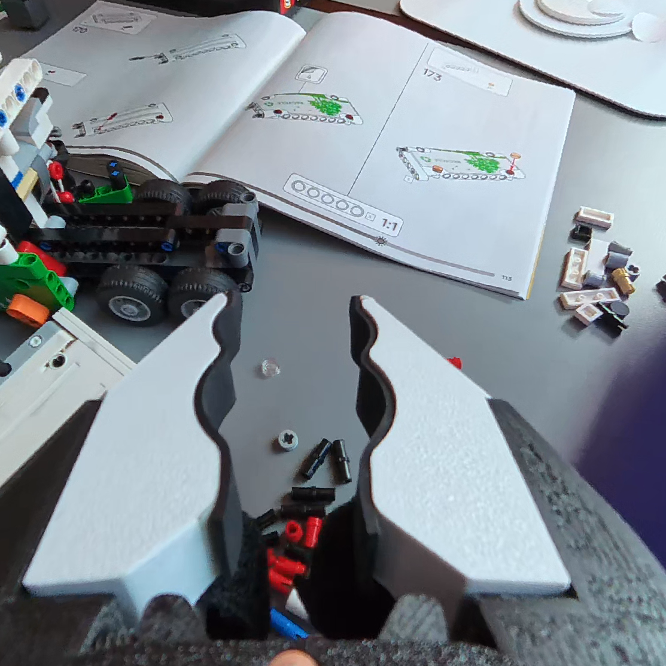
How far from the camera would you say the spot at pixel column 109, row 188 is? 24.8cm.
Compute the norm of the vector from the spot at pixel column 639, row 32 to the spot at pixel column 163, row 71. 32.2cm.
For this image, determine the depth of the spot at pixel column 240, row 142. 26.3cm.
